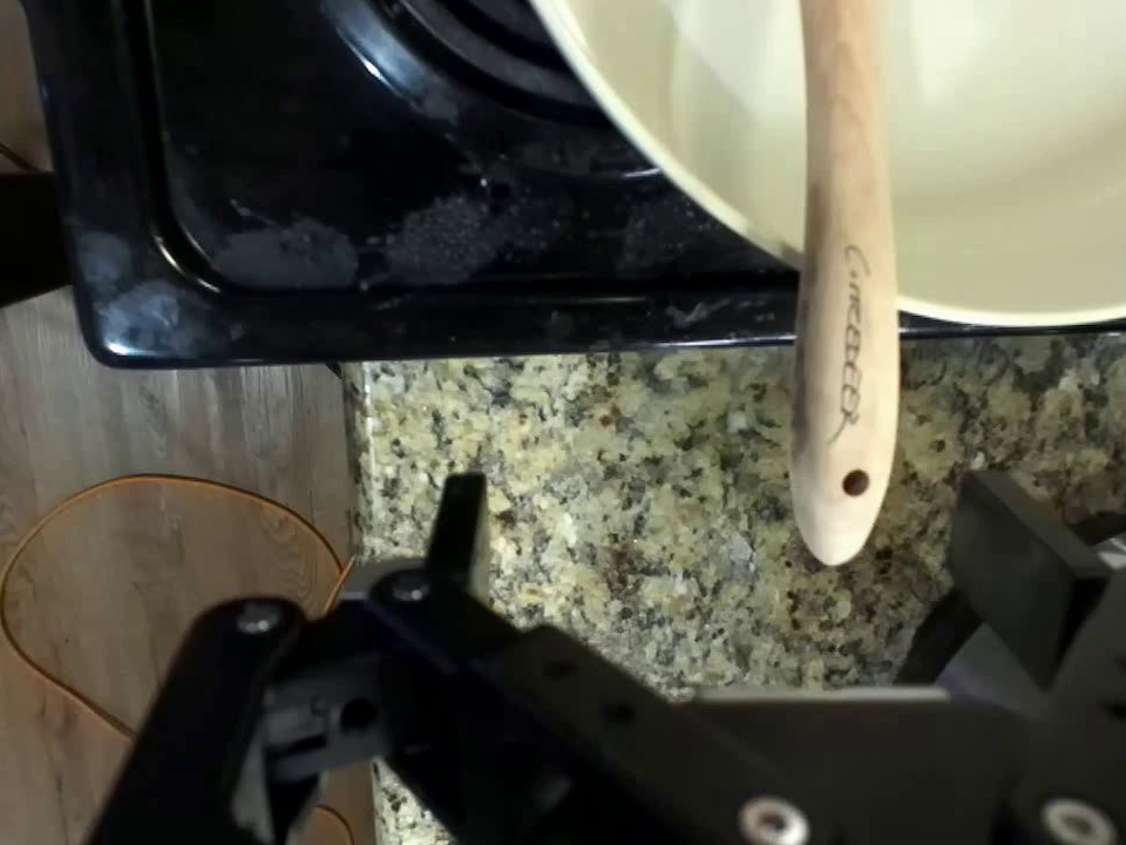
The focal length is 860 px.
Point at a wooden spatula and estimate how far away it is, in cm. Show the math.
Pixel: (846, 293)
Endpoints: (801, 282), (898, 284)
Apparent size = √((898 − 801)² + (284 − 282)²) = 97 px
Actual size ≈ 2.0 cm
Distance = focal length × actual size / apparent size = 860 × 2.0 / 97 = 17.7 cm
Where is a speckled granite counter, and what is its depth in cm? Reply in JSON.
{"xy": [630, 505], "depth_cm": 34.2}
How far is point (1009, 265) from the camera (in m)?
0.228
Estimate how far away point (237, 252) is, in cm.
24.4
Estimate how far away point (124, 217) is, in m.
0.232
